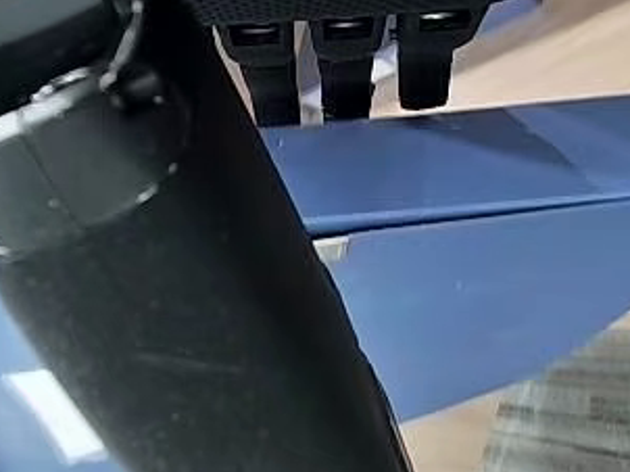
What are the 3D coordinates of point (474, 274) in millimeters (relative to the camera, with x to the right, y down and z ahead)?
(30, 7, 124)

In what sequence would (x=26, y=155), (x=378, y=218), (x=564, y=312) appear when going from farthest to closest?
(x=564, y=312) → (x=378, y=218) → (x=26, y=155)

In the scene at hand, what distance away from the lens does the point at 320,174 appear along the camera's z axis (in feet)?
0.352

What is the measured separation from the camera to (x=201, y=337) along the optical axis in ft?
0.222

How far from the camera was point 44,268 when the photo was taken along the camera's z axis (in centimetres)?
6.0

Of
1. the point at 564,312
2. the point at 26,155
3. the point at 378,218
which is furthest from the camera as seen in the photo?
the point at 564,312

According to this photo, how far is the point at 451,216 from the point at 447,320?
0.037m

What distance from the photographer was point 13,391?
14.1 centimetres

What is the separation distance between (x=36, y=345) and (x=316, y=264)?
3.3 centimetres

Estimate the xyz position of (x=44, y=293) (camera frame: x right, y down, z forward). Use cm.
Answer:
(-2.7, 0.6, 6.2)

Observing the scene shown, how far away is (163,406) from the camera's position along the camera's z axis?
2.84 inches

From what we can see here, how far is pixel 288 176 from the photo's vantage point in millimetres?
107

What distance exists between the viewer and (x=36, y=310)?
6.3 centimetres

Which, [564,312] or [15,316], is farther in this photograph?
[564,312]

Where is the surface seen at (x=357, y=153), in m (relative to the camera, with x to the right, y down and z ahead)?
(0.007, -0.014, 0.109)

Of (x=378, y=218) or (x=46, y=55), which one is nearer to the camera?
(x=46, y=55)

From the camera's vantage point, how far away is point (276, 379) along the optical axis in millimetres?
74

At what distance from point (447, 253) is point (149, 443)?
0.205 ft

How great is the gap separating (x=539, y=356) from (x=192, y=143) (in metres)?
0.130

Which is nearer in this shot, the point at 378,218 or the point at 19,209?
the point at 19,209

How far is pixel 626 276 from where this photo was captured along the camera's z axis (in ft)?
0.446

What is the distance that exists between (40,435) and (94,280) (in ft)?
0.382

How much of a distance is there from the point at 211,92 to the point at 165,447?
4.2 centimetres
